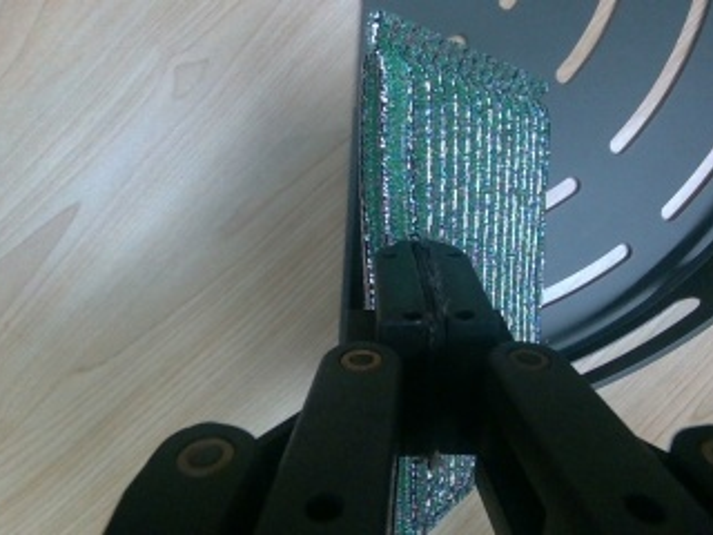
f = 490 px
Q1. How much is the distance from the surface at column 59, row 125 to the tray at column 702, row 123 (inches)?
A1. approx 11.3 inches

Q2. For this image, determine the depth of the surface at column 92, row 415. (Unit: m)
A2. It's 0.227 meters away.

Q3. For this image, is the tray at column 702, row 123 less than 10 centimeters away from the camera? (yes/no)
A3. no

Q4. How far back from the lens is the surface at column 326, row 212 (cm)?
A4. Looks like 21.8 centimeters.

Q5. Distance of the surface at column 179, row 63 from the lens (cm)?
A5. Somewhere near 20.9 centimeters.

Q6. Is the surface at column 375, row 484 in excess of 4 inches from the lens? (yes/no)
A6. no

